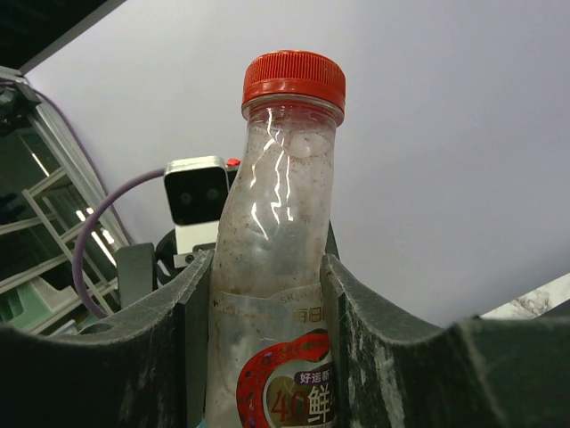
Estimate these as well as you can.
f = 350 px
Measured from the camera, the spot at pixel [440, 204] is seventy-one centimetres away.
Measured from the camera, the spot at pixel [191, 281] is eleven centimetres away.
Measured from the camera, the spot at pixel [386, 37] is sixty-six centimetres away.
Measured from the camera, the spot at pixel [523, 15] is sixty-three centimetres away.
Measured from the camera, the spot at pixel [222, 377] is ten centimetres away.
Measured from the camera, the spot at pixel [96, 174] is seventy-six centimetres away.
As the crow flies, the spot at pixel [440, 204] to the spot at pixel [523, 15] is thirty-seven centimetres.
